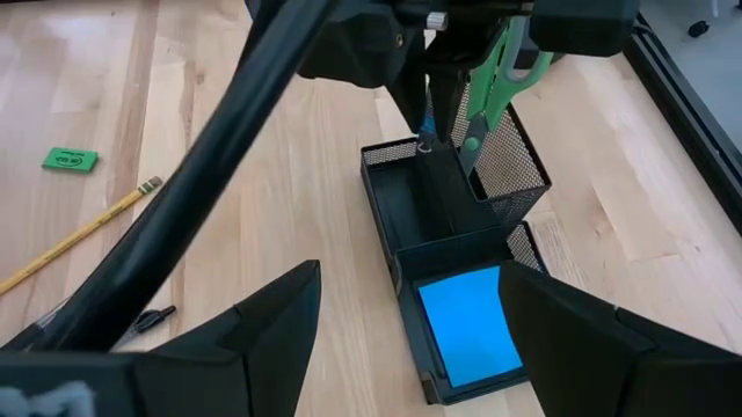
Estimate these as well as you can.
> Give me the fingertip distance to the green eraser near 75,160. Answer in a sentence.
The distance from the fingertips to the green eraser near 75,160 is 375 millimetres.
> Please report the distance between the lens and the green-handled scissors near 495,86. Answer in a sentence.
Seen from the camera, the green-handled scissors near 495,86 lie at a depth of 259 millimetres.
> How far do the arm's fingertips sit from the yellow pencil near 145,189? Reply in plain English.
Distance from the fingertips to the yellow pencil near 145,189: 313 millimetres.
> In the wrist image, what vertical offset does the green-handled scissors near 495,86 have from the end effector's pointing axis? Answer in a sentence.
In the wrist camera image, the vertical offset of the green-handled scissors near 495,86 from the gripper's pointing line is 45 millimetres up.
